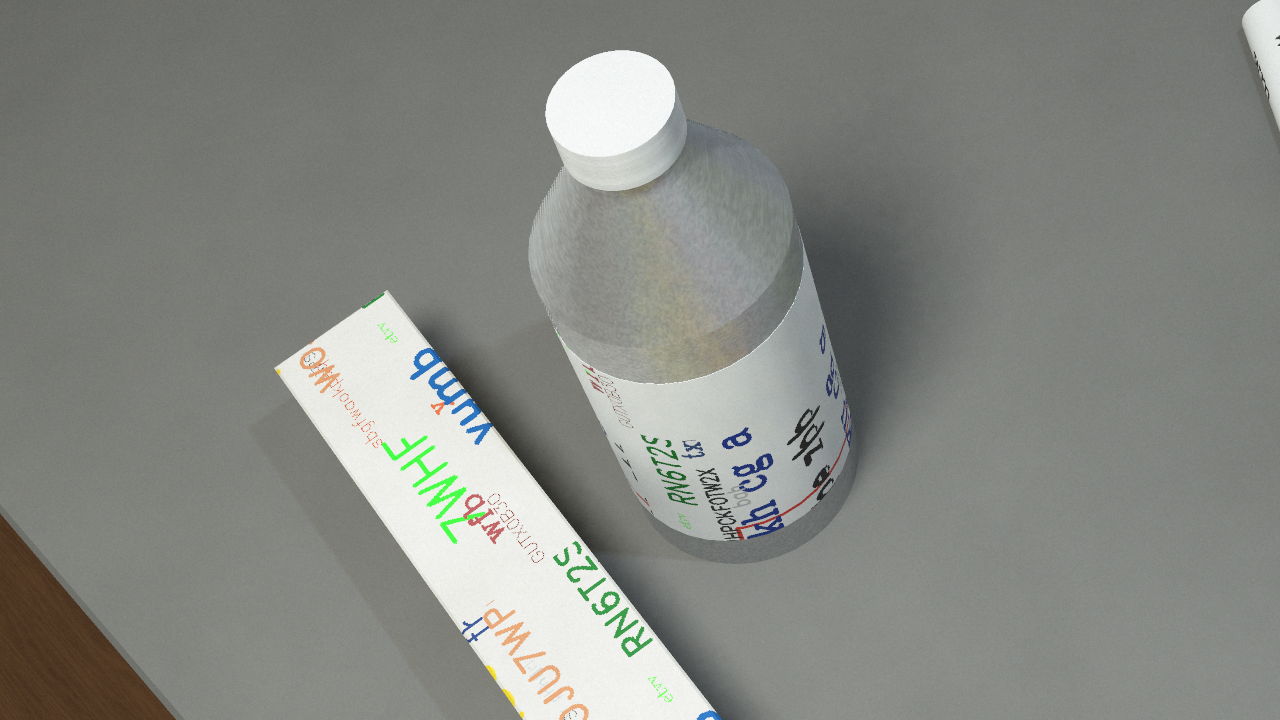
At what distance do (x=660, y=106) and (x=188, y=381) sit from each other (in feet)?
0.857

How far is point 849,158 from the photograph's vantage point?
2.162ft

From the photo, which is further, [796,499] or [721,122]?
[721,122]

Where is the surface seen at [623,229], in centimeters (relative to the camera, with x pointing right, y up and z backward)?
(-0.4, 3.0, -48.3)

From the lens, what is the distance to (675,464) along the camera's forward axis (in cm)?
54.6

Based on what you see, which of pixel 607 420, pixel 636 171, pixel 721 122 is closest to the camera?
pixel 636 171

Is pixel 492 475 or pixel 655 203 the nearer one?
pixel 655 203

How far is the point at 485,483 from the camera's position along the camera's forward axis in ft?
1.882

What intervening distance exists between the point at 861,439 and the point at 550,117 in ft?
0.578

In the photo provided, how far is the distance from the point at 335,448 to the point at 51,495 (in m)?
0.123

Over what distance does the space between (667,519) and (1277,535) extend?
16.5 centimetres

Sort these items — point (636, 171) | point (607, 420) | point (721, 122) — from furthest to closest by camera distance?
point (721, 122), point (607, 420), point (636, 171)

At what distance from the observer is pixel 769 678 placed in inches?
22.59

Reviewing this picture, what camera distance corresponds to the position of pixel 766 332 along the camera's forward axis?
0.508 m

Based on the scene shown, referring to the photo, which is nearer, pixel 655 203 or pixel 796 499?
pixel 655 203

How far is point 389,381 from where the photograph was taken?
0.599 metres

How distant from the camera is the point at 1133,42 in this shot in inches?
25.90

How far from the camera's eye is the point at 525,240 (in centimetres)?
67.1

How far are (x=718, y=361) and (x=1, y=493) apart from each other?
276 millimetres

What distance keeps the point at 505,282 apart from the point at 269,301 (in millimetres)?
80

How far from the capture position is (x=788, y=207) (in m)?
0.507

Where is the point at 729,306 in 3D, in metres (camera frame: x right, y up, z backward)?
(0.021, 0.013, -0.494)

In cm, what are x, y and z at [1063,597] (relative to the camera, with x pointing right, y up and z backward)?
(11.5, -6.4, -56.7)
